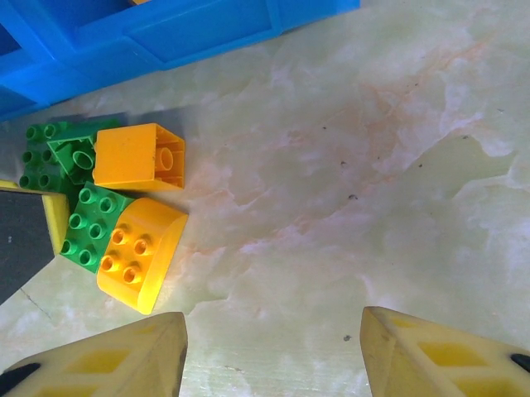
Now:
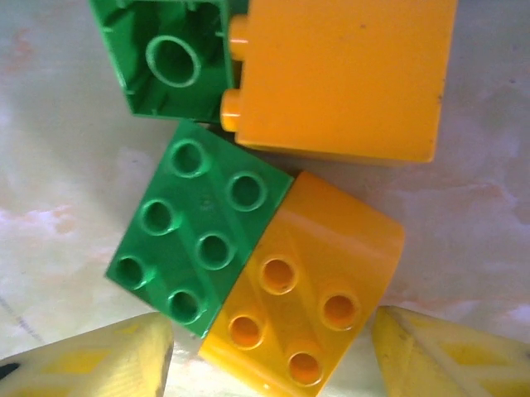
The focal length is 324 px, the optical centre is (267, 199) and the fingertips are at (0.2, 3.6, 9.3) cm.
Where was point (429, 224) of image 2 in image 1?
[201, 213]
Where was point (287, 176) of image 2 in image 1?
[124, 197]
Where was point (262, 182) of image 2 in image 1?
[112, 200]
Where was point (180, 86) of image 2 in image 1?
[88, 169]
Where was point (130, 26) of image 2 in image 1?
[69, 149]
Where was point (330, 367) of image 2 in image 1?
[144, 274]
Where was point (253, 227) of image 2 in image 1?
[111, 220]
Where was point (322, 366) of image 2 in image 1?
[139, 274]
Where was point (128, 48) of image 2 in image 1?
[67, 157]
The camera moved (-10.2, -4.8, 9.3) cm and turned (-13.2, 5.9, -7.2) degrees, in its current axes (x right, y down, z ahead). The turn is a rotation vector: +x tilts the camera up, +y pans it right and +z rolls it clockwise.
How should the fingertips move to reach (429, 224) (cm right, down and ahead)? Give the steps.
In image 1: (201, 213)
Lens distortion: small
Corrected for the turn = (201, 213) rotated by (13.2, -5.9, 7.2) degrees = (167, 126)
Parallax in x = 167 - 429 = -262 px
Pixels from centre = 167 - 267 = -100 px
Depth = (focal length × move right - pixels from centre × move ahead) / parallax = (324 × (-10.2) - (-100) × 9.3) / (-262) = (-3304.8 - (-930)) / (-262) = -2374.8 / (-262) = 9.1 cm
Right of the camera = (x - centre x) × depth / focal length = (429 - 267) × 9.1 / 324 = 4.5 cm
Down from the camera = (y - centre y) × depth / focal length = (224 - 199) × 9.1 / 324 = 0.7 cm
Offset = (right, down, depth) - fingertips = (4.5, 0.7, 9.1) - (0.2, 3.6, 9.3) = (4.3, -2.9, -0.2) cm
Between the fingers? no
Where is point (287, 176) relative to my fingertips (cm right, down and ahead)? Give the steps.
In image 1: (124, 197)
Lens distortion: small
Corrected for the turn = (124, 197) rotated by (13.2, -5.9, 7.2) degrees = (82, 97)
Parallax in x = 82 - 287 = -205 px
Pixels from centre = 82 - 267 = -185 px
Depth = (focal length × move right - pixels from centre × move ahead) / parallax = (324 × (-10.2) - (-185) × 9.3) / (-205) = (-3304.8 - (-1720.5)) / (-205) = -1584.3 / (-205) = 7.7 cm
Right of the camera = (x - centre x) × depth / focal length = (287 - 267) × 7.7 / 324 = 0.5 cm
Down from the camera = (y - centre y) × depth / focal length = (176 - 199) × 7.7 / 324 = -0.5 cm
Offset = (right, down, depth) - fingertips = (0.5, -0.5, 7.7) - (0.2, 3.6, 9.3) = (0.3, -4.1, -1.6) cm
Between the fingers? no
